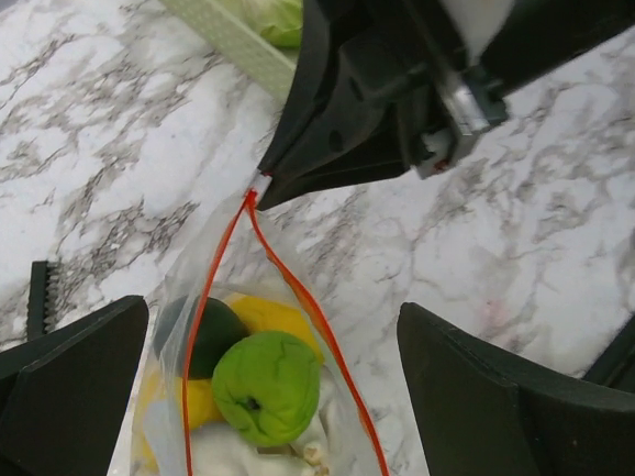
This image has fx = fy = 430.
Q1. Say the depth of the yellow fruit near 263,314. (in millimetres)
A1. Close to 325 millimetres.

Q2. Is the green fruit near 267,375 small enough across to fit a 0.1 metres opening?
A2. yes

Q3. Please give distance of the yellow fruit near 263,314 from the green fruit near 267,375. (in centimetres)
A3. Roughly 8.2 centimetres in a straight line.

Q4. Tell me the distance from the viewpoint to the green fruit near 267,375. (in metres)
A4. Estimated at 0.247 metres.

